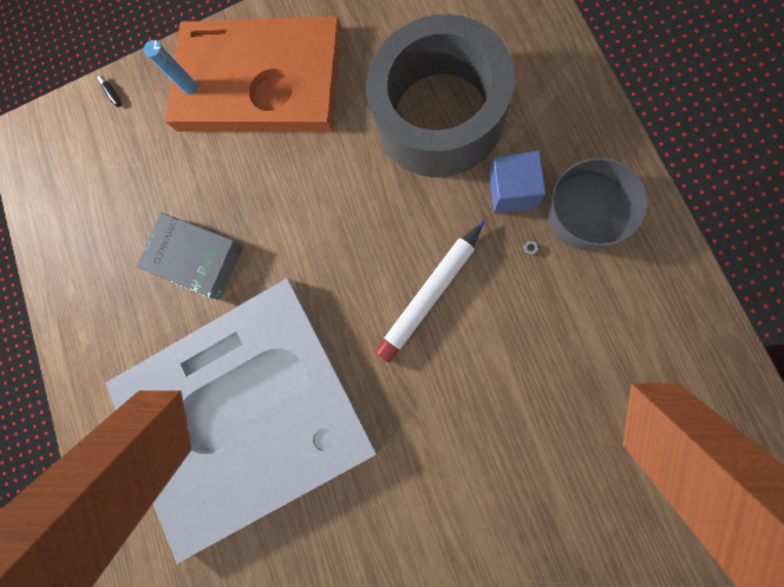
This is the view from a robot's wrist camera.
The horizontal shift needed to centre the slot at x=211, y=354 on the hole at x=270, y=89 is 227 mm.
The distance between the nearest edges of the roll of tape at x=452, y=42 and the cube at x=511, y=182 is 12 mm.
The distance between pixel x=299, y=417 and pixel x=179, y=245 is 173 mm.
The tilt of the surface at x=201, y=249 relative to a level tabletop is 0°.
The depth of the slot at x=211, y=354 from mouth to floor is 9 mm.
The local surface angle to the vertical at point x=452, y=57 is 0°.
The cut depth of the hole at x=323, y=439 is 3 mm.
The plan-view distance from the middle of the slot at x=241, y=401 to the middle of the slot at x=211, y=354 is 45 mm.
